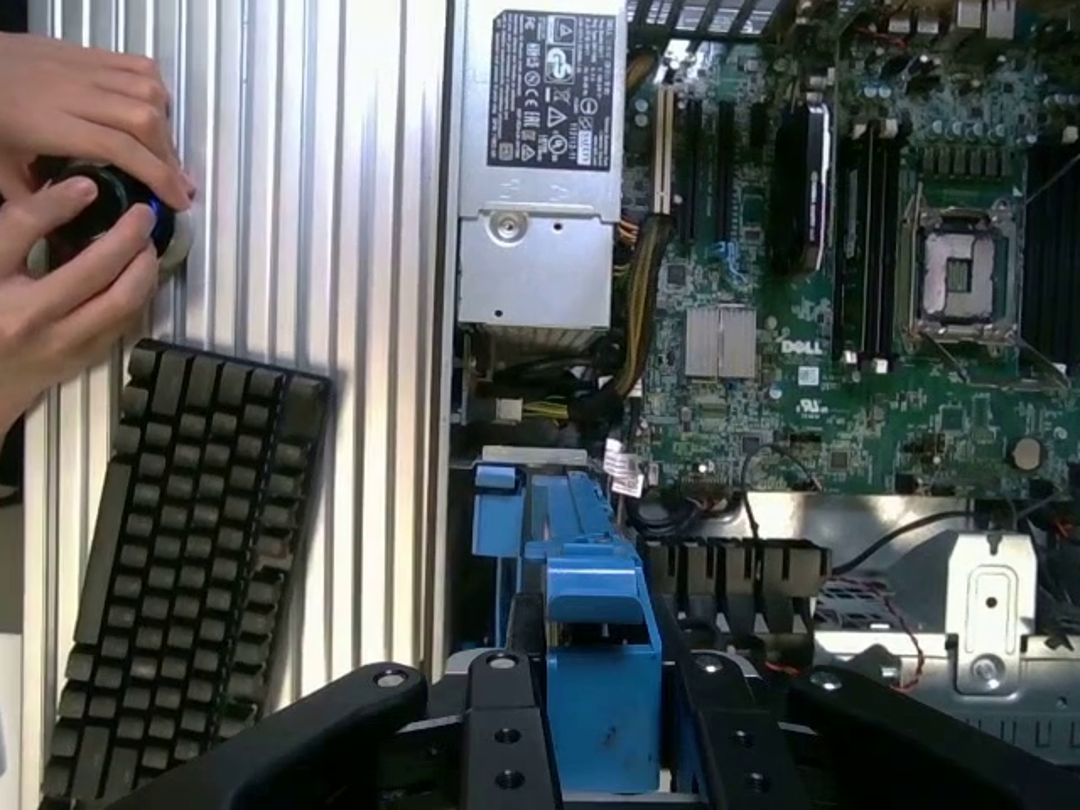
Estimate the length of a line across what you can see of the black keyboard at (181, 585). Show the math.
Actual size ≈ 12.0 cm
Opposite edges: (88, 566), (282, 606)
Size in pixels = √((282 - 88)² + (606 - 566)²) = 198 px
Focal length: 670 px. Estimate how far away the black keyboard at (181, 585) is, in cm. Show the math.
Depth = focal length · actual size / size in pixels = 670 · 12.0 / 198 = 40.6 cm
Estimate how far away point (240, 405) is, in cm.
40.8
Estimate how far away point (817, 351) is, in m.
0.426
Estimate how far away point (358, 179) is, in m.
0.440
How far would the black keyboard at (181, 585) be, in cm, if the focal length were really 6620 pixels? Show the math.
Depth = focal length · actual size / size in pixels = 6620 · 12.0 / 198 = 401.2 cm
